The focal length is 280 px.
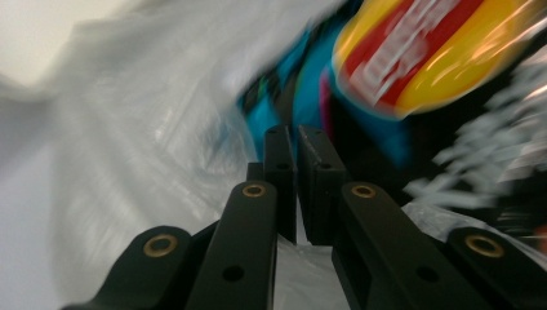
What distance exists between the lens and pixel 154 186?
159 mm

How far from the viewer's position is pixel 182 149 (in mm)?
166

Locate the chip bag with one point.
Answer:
[413, 58]

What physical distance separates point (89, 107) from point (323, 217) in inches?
6.34

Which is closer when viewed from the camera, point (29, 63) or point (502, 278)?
point (502, 278)

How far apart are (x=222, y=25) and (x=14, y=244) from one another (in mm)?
175

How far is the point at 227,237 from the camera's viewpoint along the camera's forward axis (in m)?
0.059

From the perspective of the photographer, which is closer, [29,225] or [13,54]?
[29,225]

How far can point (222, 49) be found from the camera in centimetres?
18.7

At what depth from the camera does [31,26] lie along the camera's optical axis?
7.11 inches

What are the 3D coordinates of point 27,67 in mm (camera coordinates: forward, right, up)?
(172, -152, 54)

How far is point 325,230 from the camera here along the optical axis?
0.276ft

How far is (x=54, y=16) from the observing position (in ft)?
0.605

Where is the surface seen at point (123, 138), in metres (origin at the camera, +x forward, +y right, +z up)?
(0.166, -0.089, 0.010)

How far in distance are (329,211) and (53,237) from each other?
0.150 m

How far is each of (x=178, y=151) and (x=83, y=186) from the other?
0.180 feet

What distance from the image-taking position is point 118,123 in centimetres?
16.8
